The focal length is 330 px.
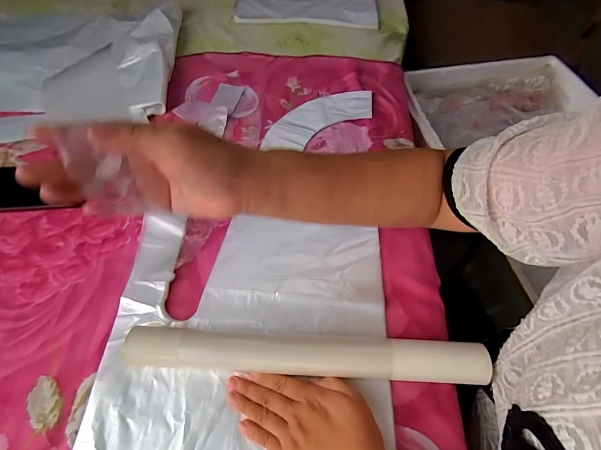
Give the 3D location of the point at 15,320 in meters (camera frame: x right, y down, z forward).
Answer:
(-0.327, 0.109, 0.375)

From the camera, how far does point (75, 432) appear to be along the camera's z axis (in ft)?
1.052

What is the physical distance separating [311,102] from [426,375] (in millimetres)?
439

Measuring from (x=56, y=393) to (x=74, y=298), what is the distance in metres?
0.103

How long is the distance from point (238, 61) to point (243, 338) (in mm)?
499

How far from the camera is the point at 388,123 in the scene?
529 mm

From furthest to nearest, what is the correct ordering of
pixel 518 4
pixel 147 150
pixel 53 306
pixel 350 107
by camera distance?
pixel 518 4, pixel 350 107, pixel 53 306, pixel 147 150

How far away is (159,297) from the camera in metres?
0.379

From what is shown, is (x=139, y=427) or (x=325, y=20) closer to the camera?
(x=139, y=427)

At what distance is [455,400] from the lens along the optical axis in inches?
13.24

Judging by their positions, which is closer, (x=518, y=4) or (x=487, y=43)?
(x=518, y=4)

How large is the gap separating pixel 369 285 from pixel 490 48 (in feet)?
4.018

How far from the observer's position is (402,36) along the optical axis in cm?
67.0

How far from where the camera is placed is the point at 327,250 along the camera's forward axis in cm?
42.0

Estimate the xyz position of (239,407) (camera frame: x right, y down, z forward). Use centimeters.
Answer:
(-6.0, 18.0, 32.2)

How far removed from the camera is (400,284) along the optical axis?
399 millimetres

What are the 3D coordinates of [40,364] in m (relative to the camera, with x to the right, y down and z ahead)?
(-0.279, 0.150, 0.352)

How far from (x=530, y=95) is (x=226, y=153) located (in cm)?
72.4

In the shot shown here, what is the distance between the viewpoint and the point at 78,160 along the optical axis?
21.3 centimetres

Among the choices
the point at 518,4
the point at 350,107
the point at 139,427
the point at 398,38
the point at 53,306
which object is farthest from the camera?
the point at 518,4

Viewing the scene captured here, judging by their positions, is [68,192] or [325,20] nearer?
[68,192]

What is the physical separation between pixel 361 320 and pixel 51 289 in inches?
14.61

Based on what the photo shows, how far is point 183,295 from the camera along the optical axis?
1.291ft
